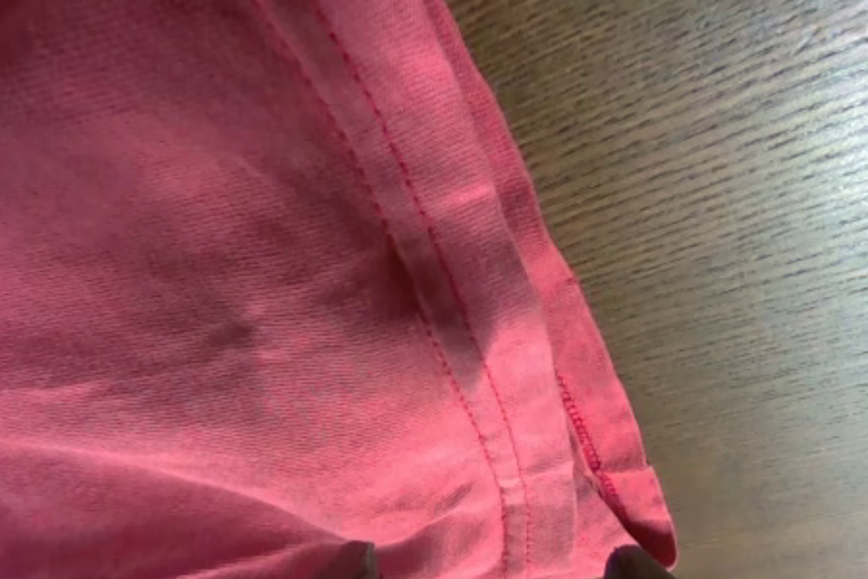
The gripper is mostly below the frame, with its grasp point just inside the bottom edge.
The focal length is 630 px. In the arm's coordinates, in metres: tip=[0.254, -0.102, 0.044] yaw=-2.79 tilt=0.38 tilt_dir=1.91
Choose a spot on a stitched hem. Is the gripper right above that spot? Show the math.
Stitched hem: pixel (515, 417)
Where the gripper would land: (491, 402)
Error right in the image ≈ 0.005 m
Error up in the image ≈ -0.007 m
Image right, in the arm's axes = (cos(yaw), sin(yaw)) = (cos(-2.79), sin(-2.79)) = (-0.939, -0.344)
Image up, in the arm's axes = (-sin(yaw), cos(yaw)) = (0.344, -0.939)
Move = error right × image right + error up × image up = 0.005 × (-0.939, -0.344) + (-0.007) × (0.344, -0.939) = (-0.007, 0.005) m
Target = tip + move = (0.254, -0.102) + (-0.007, 0.005) = (0.247, -0.097) m
Length of the move = √((-0.007)² + 0.005²) = 0.009 m
Lined up (within 0.02 m)? 0.009 < 0.02, so yes
